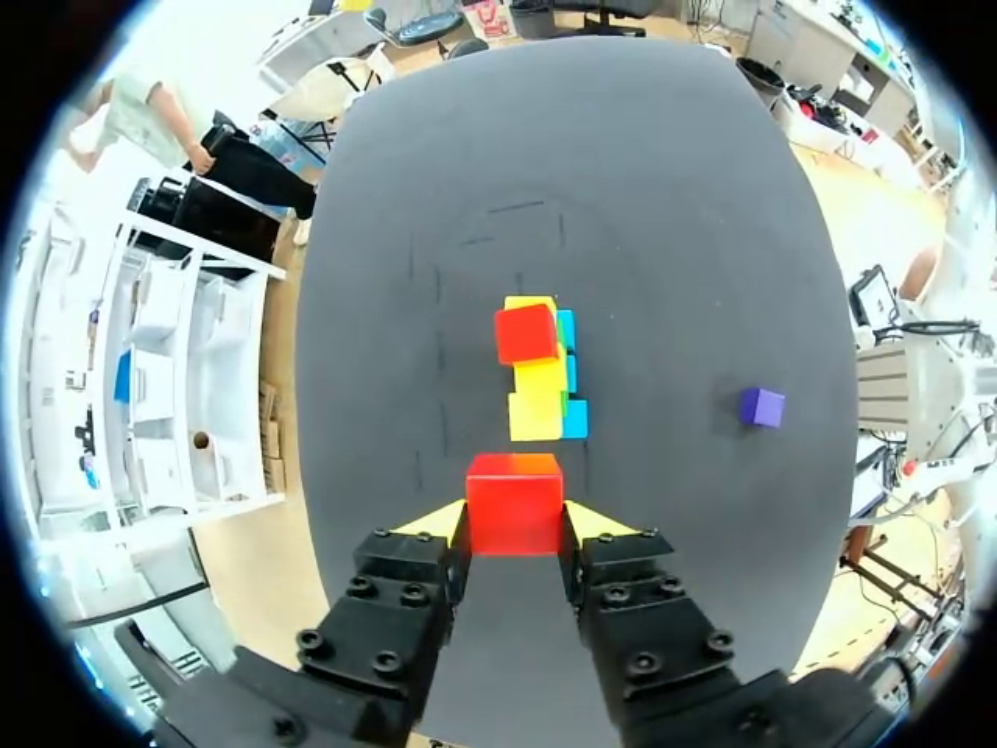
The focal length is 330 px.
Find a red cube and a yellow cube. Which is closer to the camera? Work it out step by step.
Red cube: pixel (514, 490), depth ≈ 10.5 cm
Yellow cube: pixel (535, 413), depth ≈ 20.1 cm
Compare the depths: 10.5 < 20.1
Closer to the camera: red cube
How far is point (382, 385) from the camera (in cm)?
32.5
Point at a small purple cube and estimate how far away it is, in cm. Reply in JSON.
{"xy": [764, 405], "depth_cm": 21.7}
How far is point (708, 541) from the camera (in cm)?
24.7
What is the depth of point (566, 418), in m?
0.252
